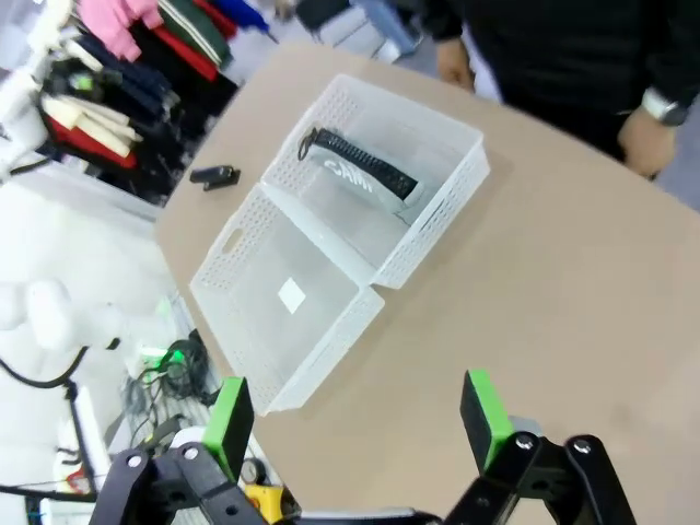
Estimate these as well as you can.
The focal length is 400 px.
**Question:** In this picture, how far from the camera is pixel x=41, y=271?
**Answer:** 146.8 cm.

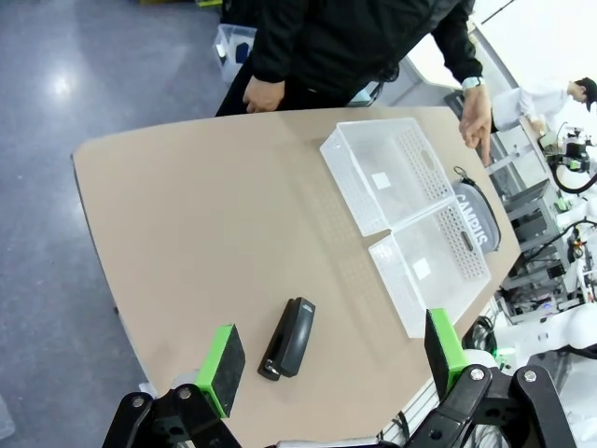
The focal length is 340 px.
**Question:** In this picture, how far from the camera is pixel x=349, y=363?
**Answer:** 51.2 cm.

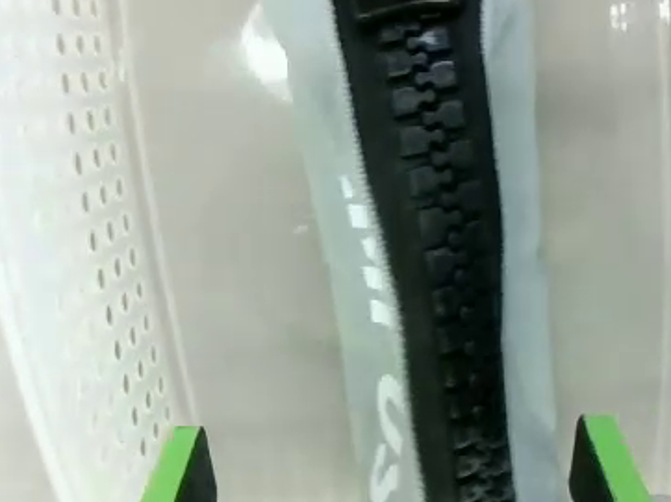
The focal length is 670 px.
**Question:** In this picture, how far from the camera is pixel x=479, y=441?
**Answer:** 14.4 cm.

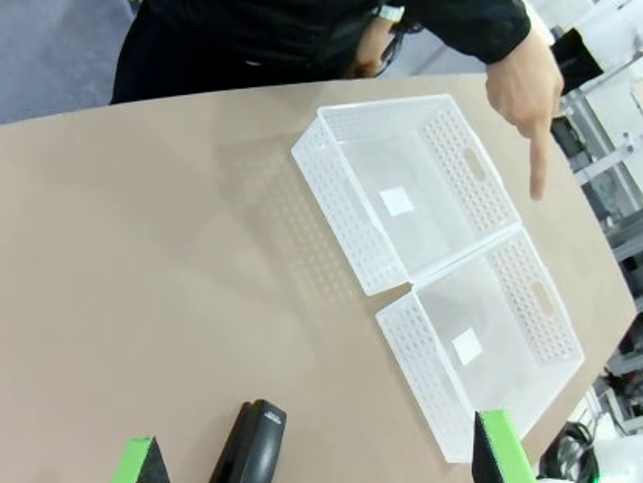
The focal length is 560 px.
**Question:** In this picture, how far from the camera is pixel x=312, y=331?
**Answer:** 56.6 cm.

